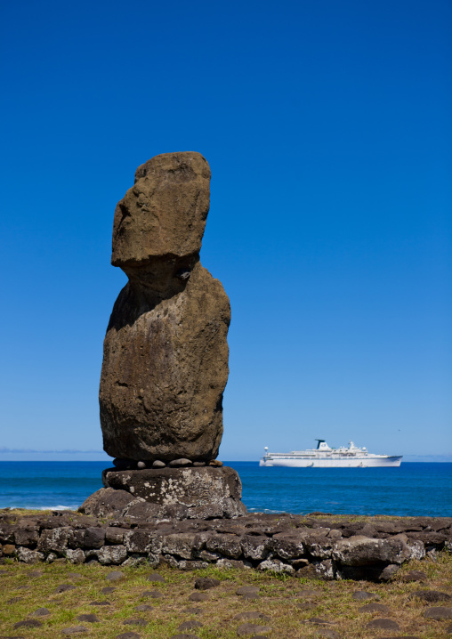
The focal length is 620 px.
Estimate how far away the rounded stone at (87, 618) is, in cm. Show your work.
Endpoints: (76, 617), (98, 619)
True size ≈ 24.2 cm
Size in pixels = √((98 - 76)² + (619 - 617)²) = 22 px
Depth = focal length · true size / size in pixels = 620 · 24.2 / 22 = 682.0 cm
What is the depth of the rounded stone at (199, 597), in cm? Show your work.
Endpoints: (188, 597), (208, 597)
True size ≈ 22.9 cm
Size in pixels = 208 - 188 = 20 px
Depth = focal length · true size / size in pixels = 620 · 22.9 / 20 = 709.9 cm
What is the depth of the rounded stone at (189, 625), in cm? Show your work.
Endpoints: (177, 627), (202, 623)
True size ≈ 25.1 cm
Size in pixels = √((202 - 177)² + (627 - 623)²) = 25 px
Depth = focal length · true size / size in pixels = 620 · 25.1 / 25 = 622.5 cm
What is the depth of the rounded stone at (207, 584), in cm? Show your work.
Endpoints: (194, 583), (220, 583)
True size ≈ 31.6 cm
Size in pixels = 220 - 194 = 26 px
Depth = focal length · true size / size in pixels = 620 · 31.6 / 26 = 753.5 cm
